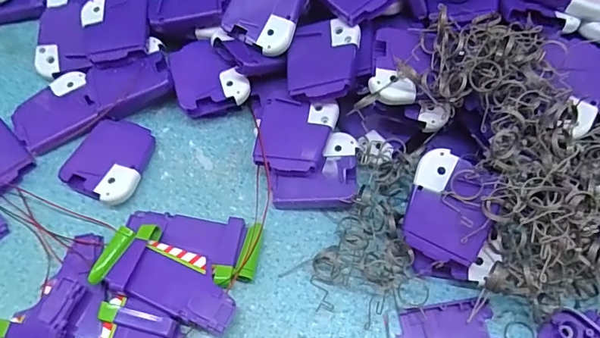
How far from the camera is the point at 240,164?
0.34 m

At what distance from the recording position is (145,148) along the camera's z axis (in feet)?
1.07

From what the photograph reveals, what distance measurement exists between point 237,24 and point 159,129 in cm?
9.8

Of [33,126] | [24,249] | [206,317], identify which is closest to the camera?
[206,317]

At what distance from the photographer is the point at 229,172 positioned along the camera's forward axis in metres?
0.33

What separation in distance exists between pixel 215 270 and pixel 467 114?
192 millimetres

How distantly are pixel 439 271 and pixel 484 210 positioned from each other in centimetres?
4.9

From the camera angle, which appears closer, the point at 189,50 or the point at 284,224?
the point at 284,224

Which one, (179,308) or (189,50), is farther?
(189,50)

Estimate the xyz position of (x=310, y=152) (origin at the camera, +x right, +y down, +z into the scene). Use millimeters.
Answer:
(7, -11, 311)

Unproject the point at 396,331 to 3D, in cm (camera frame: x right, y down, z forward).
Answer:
(5.8, 9.8, 27.7)

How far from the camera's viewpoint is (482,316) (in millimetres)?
279

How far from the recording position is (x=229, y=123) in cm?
35.1

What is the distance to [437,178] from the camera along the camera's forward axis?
0.920 ft

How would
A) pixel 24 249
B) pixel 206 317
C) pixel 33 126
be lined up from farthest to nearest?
pixel 33 126
pixel 24 249
pixel 206 317

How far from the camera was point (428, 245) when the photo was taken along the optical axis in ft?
0.91

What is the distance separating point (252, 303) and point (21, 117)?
225mm

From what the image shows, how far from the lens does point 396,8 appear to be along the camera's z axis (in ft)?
1.13

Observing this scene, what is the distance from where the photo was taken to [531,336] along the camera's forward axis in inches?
10.81

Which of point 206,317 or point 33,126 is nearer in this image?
point 206,317

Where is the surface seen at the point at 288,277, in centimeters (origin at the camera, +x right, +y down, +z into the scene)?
(-0.8, 7.0, 29.4)

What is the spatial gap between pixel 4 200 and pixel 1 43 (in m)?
0.16

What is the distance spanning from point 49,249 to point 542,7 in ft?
1.22
